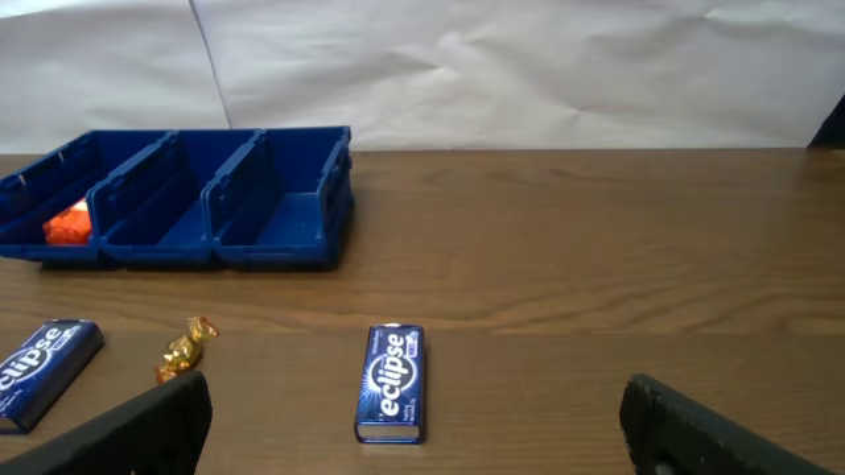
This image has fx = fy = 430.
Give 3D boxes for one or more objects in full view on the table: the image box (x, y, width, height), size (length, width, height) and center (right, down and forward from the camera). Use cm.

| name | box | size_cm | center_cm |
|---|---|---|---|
| blue eclipse mint tin | [355, 323, 70, 120] | [7.4, 3.8, 2.5] | [-1.8, 9.4, 27.8] |

